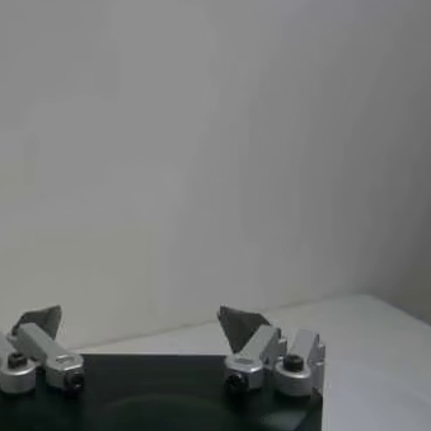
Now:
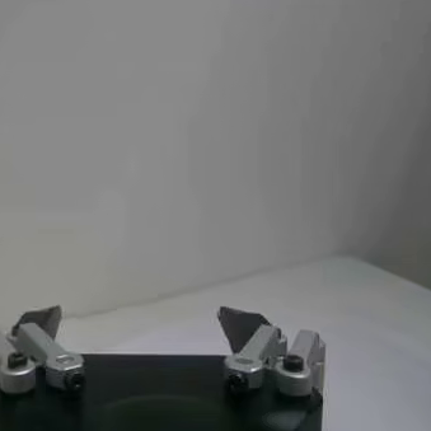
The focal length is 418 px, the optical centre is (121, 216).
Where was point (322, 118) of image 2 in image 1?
[343, 158]
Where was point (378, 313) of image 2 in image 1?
[397, 360]
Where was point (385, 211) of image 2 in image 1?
[406, 251]
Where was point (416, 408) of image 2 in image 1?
out of view
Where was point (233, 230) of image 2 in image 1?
[252, 265]
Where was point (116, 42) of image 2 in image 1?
[143, 80]
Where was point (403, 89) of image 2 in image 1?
[426, 132]
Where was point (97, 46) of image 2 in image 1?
[124, 83]
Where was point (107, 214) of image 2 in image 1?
[128, 245]
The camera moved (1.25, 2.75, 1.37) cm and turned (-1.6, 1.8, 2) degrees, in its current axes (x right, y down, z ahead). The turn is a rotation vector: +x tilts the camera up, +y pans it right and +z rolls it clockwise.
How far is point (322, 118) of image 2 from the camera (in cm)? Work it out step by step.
In image 1: (343, 158)
Lens distortion: small
With the camera's turn undone = (343, 158) rotated by (1.6, -1.8, -2) degrees = (325, 140)
Shift in y = 140 - 118 = 22 px
Pixels from centre = 140 - 216 = -76 px
Depth = (focal length * move down - pixels from centre * move ahead) / shift = (418 * 2.75 - (-76) * 1.37) / 22 = (1149.5 - (-104.12)) / 22 = 1253.62 / 22 = 57.0 cm
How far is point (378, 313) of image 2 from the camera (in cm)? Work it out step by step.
In image 1: (397, 360)
Lens distortion: small
With the camera's turn undone = (397, 360) rotated by (1.6, -1.8, -2) degrees = (381, 335)
Shift in y = 335 - 313 = 22 px
Pixels from centre = 335 - 216 = 119 px
Depth = (focal length * move down - pixels from centre * move ahead) / shift = (418 * 2.75 - 119 * 1.37) / 22 = (1149.5 - 163.03) / 22 = 986.47 / 22 = 44.8 cm
